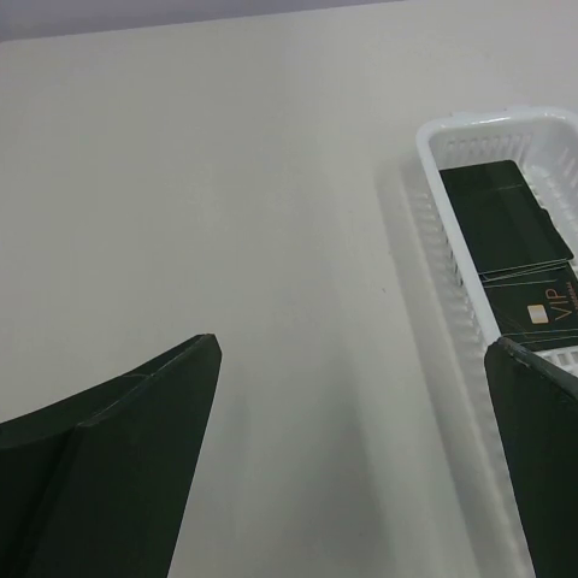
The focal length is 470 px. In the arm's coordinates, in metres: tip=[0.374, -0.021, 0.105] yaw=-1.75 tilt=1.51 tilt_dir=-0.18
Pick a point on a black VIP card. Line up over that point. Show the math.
Black VIP card: pixel (541, 307)
Spot straight below the gripper: (355, 443)
Offset right in the image: about 0.100 m
Offset up in the image: about 0.068 m
Image right, in the arm's axes = (cos(yaw), sin(yaw)) = (cos(-1.75), sin(-1.75)) = (-0.178, -0.984)
Image up, in the arm's axes = (-sin(yaw), cos(yaw)) = (0.984, -0.178)
Move = offset right * image right + offset up * image up = 0.100 * (-0.178, -0.984) + 0.068 * (0.984, -0.178) = (0.049, -0.111) m
New position = tip + move = (0.374, -0.021) + (0.049, -0.111) = (0.423, -0.132) m
Length of the move = sqrt(0.049^2 + (-0.111)^2) = 0.121 m
Lined up before the move (within 0.02 m)? 0.121 >= 0.02, so no
